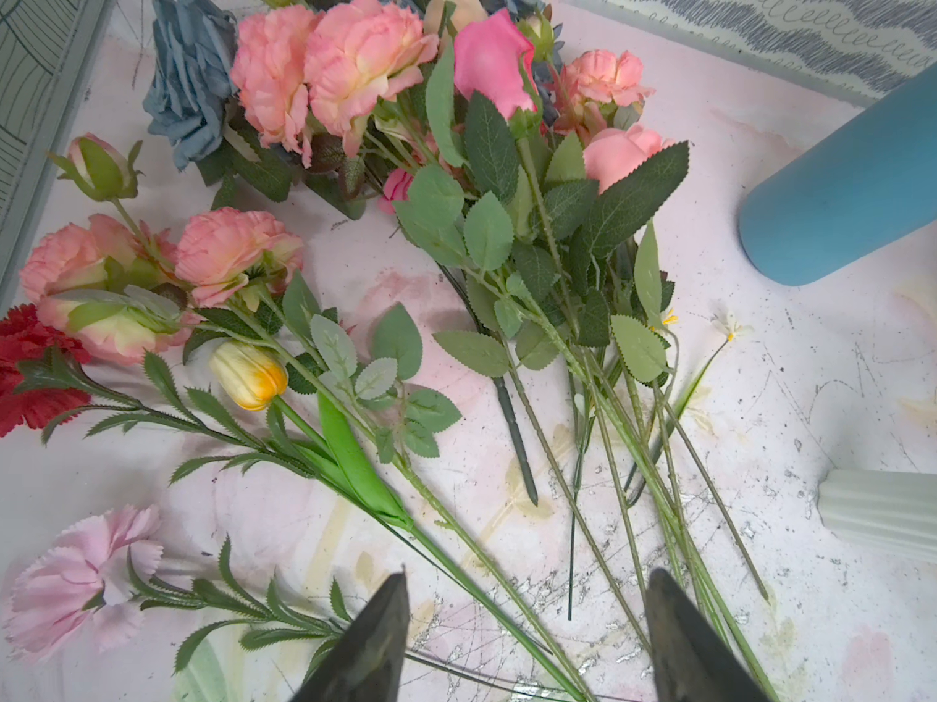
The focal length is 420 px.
Question: If the yellow bud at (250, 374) and the pale pink carnation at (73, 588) were packed in a box in reverse order from how the photo shows them, which side would the pale pink carnation be on, left or right?
Answer: right

Question: If the camera swivels sideways, in which direction, right or left, is the pale pink carnation lost before it is ever centred?
Answer: right

Question: The yellow bud would end up on which side, left or right, if the picture were turned through 180°?
Answer: right

Question: In OpenGL-style texture coordinates with v = 0 at the bottom of the image, which has the greater v, the yellow bud or the pale pink carnation?
Answer: the yellow bud

Question: After a quarter turn clockwise of the image, which of the yellow bud or the pale pink carnation lies closer to the right edge?
Answer: the yellow bud

